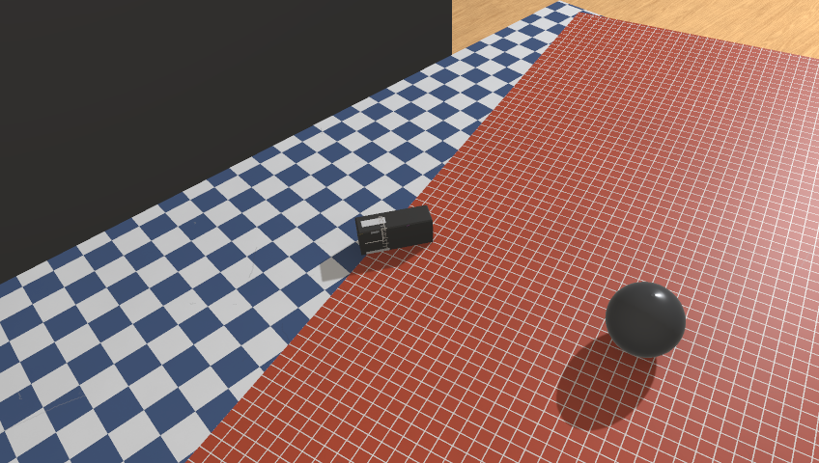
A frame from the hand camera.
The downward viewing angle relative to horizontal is 44°.
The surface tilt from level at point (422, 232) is 90°.
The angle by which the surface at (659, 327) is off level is 49°.
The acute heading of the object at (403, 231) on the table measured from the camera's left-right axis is 12°.
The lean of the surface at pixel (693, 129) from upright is 90°.
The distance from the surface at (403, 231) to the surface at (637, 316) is 16.1 cm.
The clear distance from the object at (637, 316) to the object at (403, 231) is 12.6 cm.
